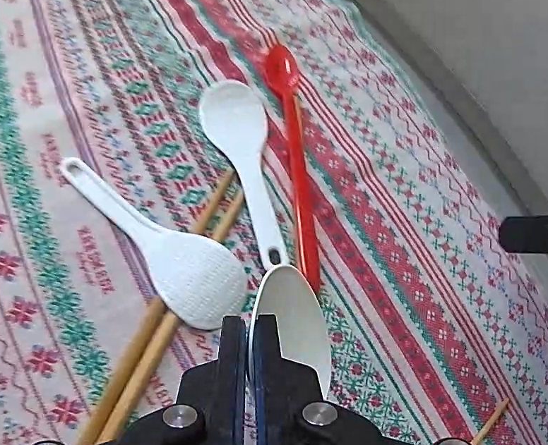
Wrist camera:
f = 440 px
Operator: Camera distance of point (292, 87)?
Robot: 0.304 metres
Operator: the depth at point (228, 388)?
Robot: 0.091 metres
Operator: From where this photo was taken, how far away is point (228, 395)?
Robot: 0.089 metres
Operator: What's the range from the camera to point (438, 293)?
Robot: 0.269 metres
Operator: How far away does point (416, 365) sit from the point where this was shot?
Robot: 0.244 metres
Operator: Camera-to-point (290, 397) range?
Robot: 0.090 metres
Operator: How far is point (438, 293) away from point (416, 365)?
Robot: 0.052 metres
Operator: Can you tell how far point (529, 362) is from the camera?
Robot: 0.264 metres
